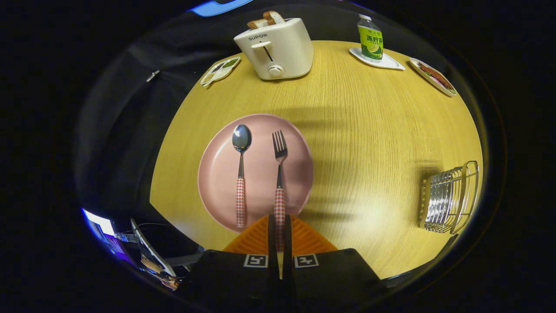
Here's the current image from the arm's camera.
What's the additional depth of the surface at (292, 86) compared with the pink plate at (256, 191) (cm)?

Approx. 4.9 centimeters.

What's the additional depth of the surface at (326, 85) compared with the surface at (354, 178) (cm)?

Approx. 5.8 centimeters.

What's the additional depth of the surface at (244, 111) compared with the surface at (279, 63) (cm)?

Approx. 6.5 centimeters.

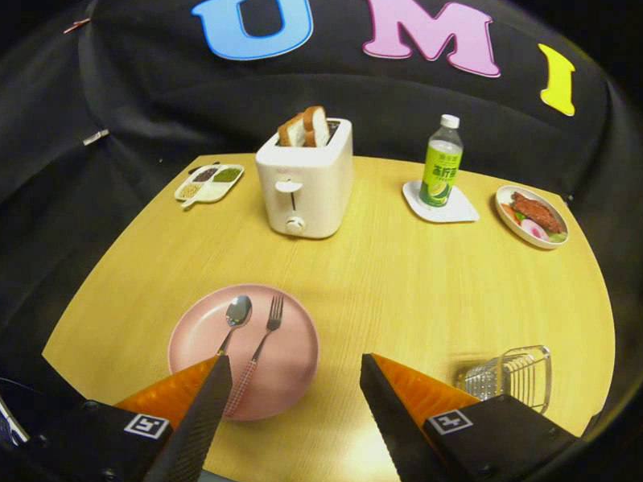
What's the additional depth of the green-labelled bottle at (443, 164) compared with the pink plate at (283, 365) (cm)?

Approx. 12.0 centimeters.

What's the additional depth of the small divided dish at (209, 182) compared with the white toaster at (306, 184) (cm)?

Approx. 24.3 centimeters.

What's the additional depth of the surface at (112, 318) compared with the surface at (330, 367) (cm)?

Approx. 4.6 centimeters.

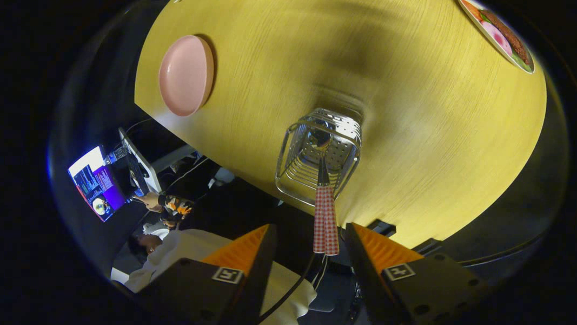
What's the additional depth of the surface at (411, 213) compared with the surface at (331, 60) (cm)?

Approx. 6.4 centimeters.

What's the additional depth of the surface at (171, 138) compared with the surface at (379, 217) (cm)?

Approx. 111.1 centimeters.

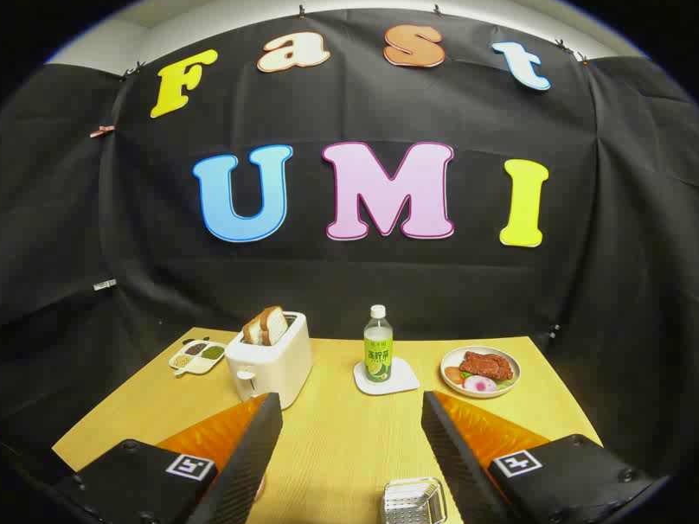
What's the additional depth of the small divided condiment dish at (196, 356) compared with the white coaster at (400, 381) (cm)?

Approx. 12.2 centimeters.

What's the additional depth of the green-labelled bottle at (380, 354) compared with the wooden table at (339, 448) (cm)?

Approx. 15.8 centimeters.

